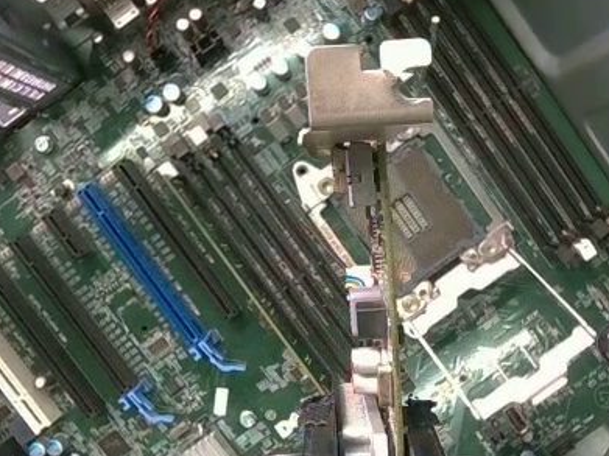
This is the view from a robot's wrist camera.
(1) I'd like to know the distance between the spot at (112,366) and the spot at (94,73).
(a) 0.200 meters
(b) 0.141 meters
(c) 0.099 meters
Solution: (b)
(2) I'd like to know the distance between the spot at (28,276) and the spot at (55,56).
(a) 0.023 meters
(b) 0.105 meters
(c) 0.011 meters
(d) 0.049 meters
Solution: (b)
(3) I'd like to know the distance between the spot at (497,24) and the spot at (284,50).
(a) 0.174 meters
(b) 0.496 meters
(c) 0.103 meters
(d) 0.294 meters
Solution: (c)
